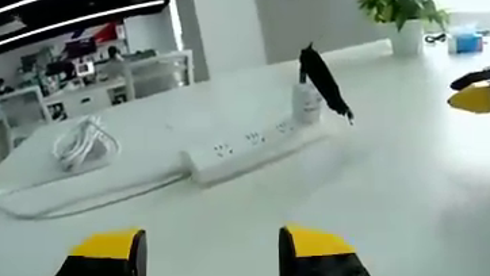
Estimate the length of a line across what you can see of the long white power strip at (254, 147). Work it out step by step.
Physical span ≈ 4.3 cm
Edge pixels: (249, 131), (260, 164)
Apparent span = √((260 - 249)² + (164 - 131)²) = 35 px
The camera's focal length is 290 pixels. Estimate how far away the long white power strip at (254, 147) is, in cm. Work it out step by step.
Depth = focal length · physical span / apparent span = 290 · 4.3 / 35 = 35.6 cm
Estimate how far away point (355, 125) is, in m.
0.39
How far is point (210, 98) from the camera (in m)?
0.83
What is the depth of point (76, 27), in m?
4.90
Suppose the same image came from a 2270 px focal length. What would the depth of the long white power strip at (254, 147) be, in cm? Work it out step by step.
Depth = focal length · physical span / apparent span = 2270 · 4.3 / 35 = 278.9 cm
